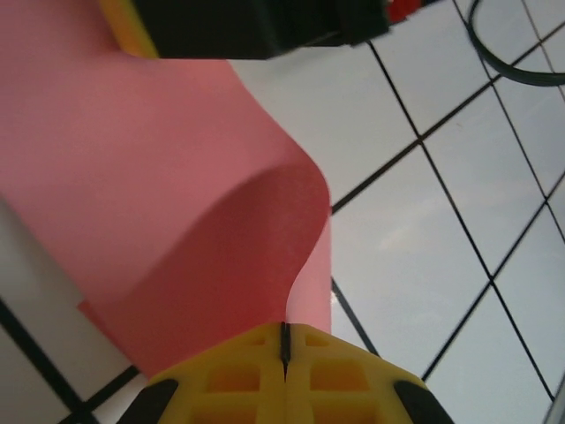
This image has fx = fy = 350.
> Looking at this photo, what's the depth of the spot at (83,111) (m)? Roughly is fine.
Approximately 0.12 m.
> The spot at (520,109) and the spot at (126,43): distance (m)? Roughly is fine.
Approximately 0.28 m.
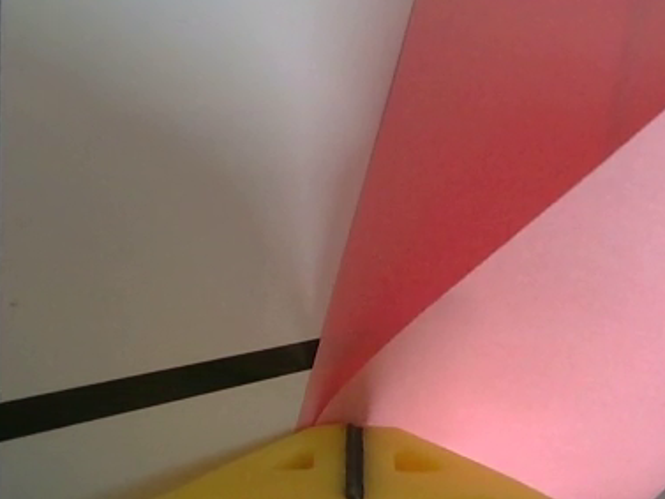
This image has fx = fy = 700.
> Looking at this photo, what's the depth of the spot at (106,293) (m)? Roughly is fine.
Approximately 0.07 m.
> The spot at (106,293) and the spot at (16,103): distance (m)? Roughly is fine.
Approximately 0.02 m.
